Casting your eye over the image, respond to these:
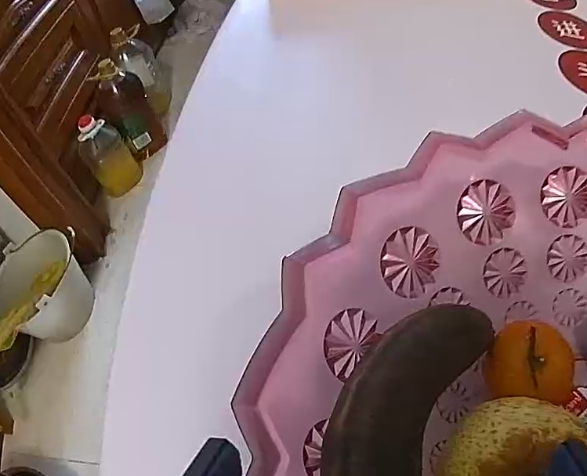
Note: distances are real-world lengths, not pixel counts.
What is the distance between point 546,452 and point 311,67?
0.31 meters

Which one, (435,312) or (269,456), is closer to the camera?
(269,456)

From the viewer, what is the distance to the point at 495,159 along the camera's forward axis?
0.20 metres

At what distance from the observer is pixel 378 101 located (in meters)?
0.32

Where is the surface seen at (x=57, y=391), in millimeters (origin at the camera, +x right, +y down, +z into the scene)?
(-610, 348, 1069)

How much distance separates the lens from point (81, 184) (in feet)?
4.06

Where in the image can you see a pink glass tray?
(455, 167)

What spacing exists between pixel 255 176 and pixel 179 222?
0.175 feet

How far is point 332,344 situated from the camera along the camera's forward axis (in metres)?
0.17

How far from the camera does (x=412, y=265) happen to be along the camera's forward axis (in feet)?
0.63

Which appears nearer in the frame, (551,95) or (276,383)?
(276,383)

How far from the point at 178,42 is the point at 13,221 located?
0.96 meters

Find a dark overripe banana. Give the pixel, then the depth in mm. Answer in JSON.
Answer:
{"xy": [393, 472], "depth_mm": 128}

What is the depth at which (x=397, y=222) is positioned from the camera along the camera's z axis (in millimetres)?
192

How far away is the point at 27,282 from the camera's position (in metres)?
1.12

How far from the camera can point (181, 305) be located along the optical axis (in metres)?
0.26

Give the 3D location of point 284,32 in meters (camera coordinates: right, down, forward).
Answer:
(-0.014, -0.176, 0.388)

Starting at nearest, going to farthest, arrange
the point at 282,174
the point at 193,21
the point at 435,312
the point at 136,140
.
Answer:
the point at 435,312 < the point at 282,174 < the point at 136,140 < the point at 193,21

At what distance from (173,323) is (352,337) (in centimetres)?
11.4
